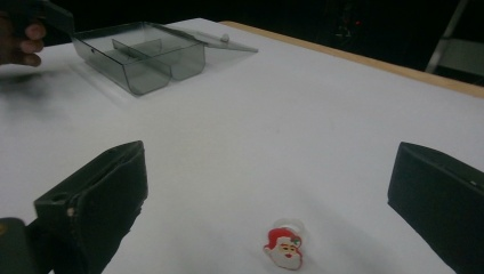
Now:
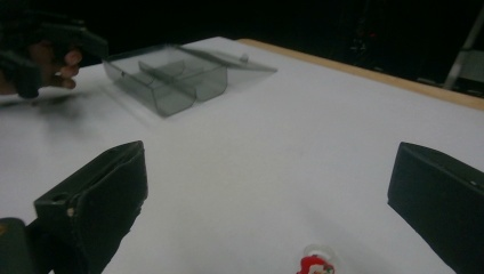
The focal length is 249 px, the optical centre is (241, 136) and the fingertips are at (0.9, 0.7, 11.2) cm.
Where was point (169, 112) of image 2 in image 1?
[143, 91]
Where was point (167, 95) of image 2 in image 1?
[141, 74]
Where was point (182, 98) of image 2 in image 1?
[157, 77]
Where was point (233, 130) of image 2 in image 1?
[209, 109]
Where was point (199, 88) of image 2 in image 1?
[174, 67]
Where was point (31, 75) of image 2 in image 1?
out of view
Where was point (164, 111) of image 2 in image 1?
[138, 90]
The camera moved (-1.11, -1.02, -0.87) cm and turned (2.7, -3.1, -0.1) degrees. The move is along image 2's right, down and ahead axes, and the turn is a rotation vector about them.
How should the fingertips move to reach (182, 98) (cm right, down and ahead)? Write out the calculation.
Match in image 1: (157, 77)
Lens distortion: small
Corrected for the turn = (157, 77) rotated by (-2.7, 3.1, 0.1) degrees = (173, 90)
Shift in x = 173 - 182 = -9 px, too small to triangulate
Depth by eye: about 33.7 cm
Right of the camera = (x - centre x) * depth / focal length = (182 - 241) * 33.7 / 249 = -8.0 cm
Down from the camera = (y - centre y) * depth / focal length = (98 - 136) * 33.7 / 249 = -5.1 cm
From the fingertips = (right, down, depth) - fingertips = (-8.0, -5.1, 33.7) - (0.9, 0.7, 11.2) = (-8.9, -5.8, 22.5) cm
Would the fingertips close on that exact spot? no
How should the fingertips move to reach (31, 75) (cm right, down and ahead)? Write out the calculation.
Match in image 1: out of view, so can't triangulate
Depth by eye: about 24.7 cm
Right of the camera: about -21.1 cm
Down from the camera: about -6.1 cm
From the fingertips = (right, down, depth) - fingertips = (-21.1, -6.1, 24.7) - (0.9, 0.7, 11.2) = (-22.0, -6.8, 13.5) cm
Would the fingertips close on that exact spot? no
